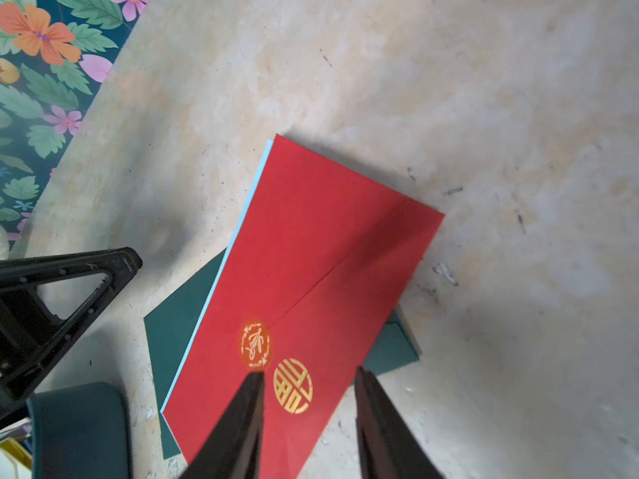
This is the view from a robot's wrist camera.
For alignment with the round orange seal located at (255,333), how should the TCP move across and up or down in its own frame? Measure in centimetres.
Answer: left 2.8 centimetres / down 3.7 centimetres
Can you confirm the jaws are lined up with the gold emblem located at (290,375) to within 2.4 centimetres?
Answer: no
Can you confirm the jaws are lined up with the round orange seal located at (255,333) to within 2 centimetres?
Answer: no
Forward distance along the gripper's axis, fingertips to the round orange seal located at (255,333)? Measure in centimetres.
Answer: around 6.0 centimetres
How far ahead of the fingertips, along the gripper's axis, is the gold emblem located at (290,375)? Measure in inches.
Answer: around 1.5 inches
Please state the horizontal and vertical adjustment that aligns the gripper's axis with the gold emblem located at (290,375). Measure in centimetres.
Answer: left 0.6 centimetres / down 4.4 centimetres
